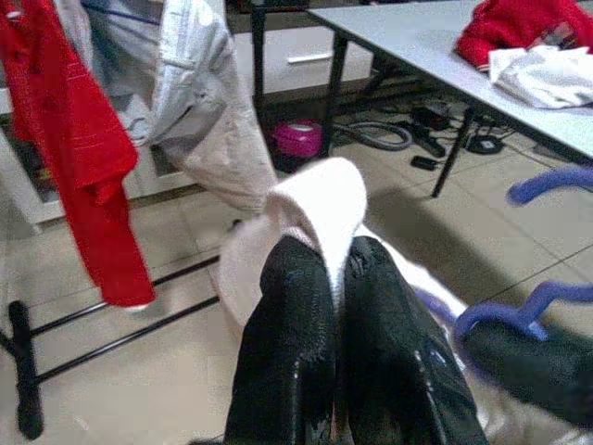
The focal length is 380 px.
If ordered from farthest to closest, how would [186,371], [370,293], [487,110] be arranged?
[186,371], [487,110], [370,293]

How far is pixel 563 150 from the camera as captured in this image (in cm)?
44.0

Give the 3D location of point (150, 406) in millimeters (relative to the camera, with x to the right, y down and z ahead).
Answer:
(-327, 395, 835)

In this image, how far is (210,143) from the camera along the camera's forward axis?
71.6 centimetres

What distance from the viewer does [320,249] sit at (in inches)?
2.96

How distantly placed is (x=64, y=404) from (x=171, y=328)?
267 mm

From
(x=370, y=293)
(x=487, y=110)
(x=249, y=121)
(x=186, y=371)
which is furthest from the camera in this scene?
(x=186, y=371)

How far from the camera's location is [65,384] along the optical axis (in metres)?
0.857

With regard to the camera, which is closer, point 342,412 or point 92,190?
point 342,412

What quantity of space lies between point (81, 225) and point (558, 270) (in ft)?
4.256

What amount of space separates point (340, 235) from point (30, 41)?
2.119ft

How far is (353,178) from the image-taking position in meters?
0.093

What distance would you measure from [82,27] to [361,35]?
0.461 metres

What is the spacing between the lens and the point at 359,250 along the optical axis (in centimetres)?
7.8

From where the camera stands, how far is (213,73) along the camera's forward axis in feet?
1.995

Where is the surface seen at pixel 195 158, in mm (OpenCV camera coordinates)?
(-202, -138, 742)

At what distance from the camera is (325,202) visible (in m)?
0.084

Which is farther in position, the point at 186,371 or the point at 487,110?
the point at 186,371

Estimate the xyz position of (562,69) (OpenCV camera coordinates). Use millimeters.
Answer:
(356, -213, 498)

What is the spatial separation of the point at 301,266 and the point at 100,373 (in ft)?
3.229

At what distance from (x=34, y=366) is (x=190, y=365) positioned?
35.3cm

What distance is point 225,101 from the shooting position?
0.655 metres

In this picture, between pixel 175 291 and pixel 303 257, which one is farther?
pixel 175 291
